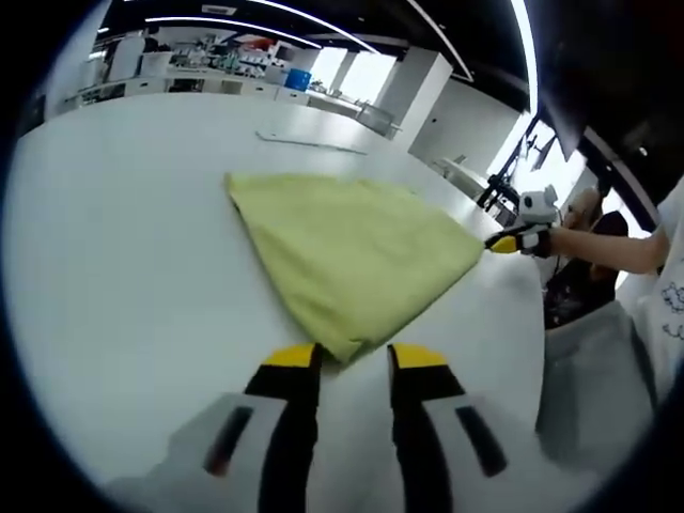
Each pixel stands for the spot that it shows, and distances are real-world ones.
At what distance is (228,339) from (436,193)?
565 mm

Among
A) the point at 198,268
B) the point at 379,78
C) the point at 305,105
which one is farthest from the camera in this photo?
the point at 379,78

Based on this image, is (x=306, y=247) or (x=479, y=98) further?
(x=479, y=98)

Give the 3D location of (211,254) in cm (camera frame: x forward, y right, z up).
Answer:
(14.0, -10.1, -0.4)

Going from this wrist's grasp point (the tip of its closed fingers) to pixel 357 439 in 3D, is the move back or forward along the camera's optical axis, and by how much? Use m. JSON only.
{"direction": "back", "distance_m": 0.035}

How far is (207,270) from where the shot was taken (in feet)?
0.426

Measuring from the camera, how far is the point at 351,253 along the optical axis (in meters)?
0.202

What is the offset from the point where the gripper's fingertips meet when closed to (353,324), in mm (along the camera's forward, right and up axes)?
(21, 4, 0)

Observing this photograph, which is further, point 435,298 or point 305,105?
point 305,105

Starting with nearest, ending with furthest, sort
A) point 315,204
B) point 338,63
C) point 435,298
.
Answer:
point 435,298
point 315,204
point 338,63

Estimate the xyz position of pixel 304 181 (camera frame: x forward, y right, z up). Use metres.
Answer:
(0.270, -0.060, 0.086)

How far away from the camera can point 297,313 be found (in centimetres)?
13.2

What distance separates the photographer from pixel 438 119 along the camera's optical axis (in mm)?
4355

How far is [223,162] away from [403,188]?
32.7 cm

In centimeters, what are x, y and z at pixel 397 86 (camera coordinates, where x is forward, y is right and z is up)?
(362.7, 92.7, 333.3)

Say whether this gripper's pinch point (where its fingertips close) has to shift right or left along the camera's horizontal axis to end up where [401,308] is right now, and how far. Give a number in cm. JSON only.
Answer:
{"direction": "right", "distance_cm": 4.4}

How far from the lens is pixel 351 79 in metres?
4.853

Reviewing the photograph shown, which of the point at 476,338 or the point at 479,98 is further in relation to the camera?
the point at 479,98

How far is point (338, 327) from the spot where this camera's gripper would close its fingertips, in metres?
0.015

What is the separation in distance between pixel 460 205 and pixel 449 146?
15.770ft

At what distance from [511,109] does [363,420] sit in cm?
565.0

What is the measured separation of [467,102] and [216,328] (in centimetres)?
574.5

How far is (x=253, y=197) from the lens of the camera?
203 millimetres

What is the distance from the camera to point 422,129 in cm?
465.8

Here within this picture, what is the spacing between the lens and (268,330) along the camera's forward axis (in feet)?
0.397

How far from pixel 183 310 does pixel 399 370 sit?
123 millimetres

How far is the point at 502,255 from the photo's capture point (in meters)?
0.439
